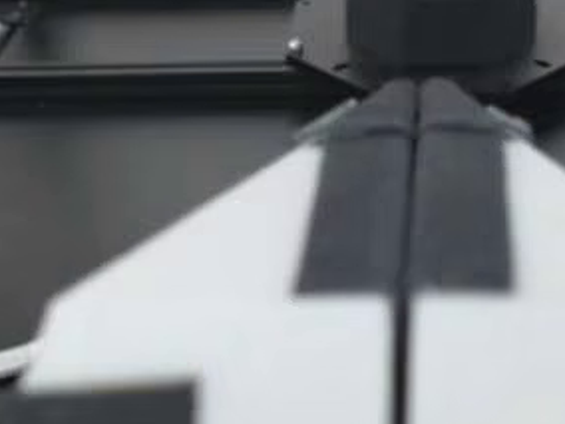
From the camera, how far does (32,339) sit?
2.046ft

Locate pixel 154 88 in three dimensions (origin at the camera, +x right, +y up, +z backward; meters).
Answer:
(-0.084, 0.081, -0.842)

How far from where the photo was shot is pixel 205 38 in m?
0.92

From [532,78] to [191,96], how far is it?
22.4cm

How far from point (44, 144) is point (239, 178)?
0.14 meters

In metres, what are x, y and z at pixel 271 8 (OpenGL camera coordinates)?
(-0.009, 0.155, -0.963)

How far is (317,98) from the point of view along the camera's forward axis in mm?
819

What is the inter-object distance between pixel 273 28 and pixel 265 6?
4.3 centimetres

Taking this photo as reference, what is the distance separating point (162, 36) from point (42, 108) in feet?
0.41

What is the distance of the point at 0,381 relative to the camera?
59.9 centimetres

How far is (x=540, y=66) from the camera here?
0.79 metres

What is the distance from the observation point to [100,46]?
926mm

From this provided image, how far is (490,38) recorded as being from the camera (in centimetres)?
78.9

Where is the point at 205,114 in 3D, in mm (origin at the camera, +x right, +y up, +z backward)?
(-49, 62, -817)

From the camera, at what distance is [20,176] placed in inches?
30.23

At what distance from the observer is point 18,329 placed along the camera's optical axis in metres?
0.63
